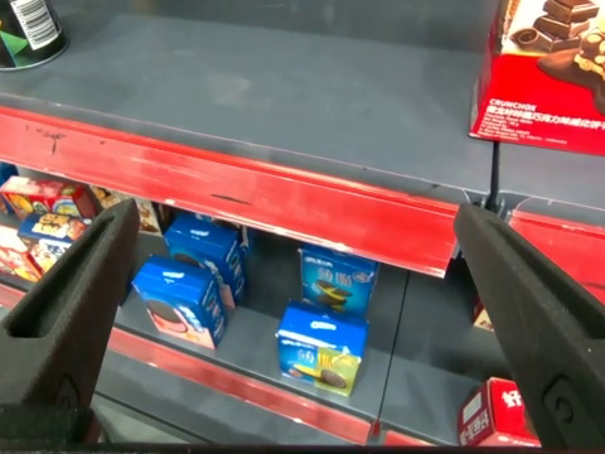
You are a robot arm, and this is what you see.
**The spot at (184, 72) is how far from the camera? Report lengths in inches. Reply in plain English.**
The scene depth at the spot at (184, 72) is 11.6 inches.

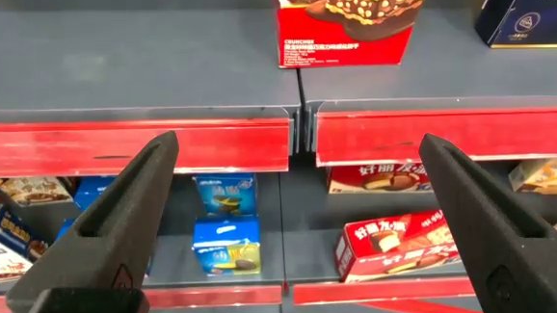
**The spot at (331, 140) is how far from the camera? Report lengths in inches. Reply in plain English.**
The scene depth at the spot at (331, 140) is 8.8 inches.

